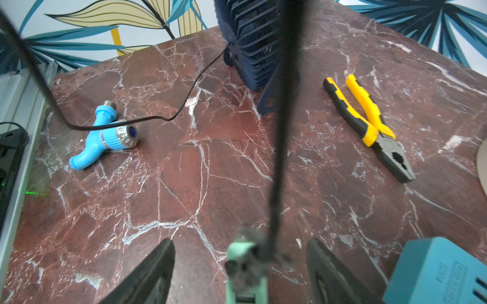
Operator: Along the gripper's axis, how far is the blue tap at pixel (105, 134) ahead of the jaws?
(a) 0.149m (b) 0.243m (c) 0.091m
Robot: a
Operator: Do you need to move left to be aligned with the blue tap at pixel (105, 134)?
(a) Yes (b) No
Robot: a
